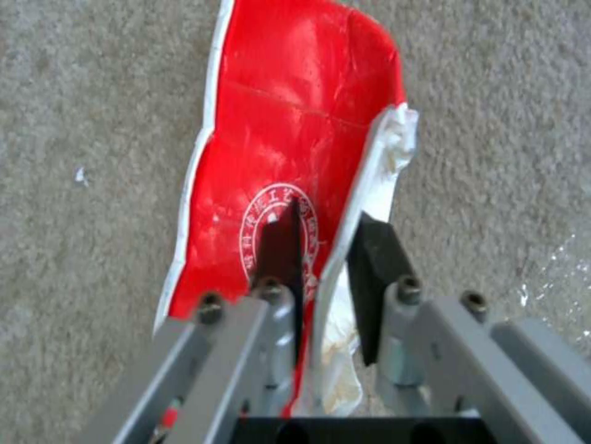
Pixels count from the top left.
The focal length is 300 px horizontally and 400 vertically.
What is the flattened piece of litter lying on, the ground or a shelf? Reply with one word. Ground
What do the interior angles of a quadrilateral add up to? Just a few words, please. 360 degrees
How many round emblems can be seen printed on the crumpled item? There is one round emblem.
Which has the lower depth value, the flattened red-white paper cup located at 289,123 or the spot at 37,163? The flattened red-white paper cup located at 289,123.
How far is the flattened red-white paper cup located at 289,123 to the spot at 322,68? 2.1 cm.
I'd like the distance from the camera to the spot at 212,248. 12.9 cm.
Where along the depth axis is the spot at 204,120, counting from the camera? 13.6 cm.
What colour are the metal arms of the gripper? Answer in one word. Grey
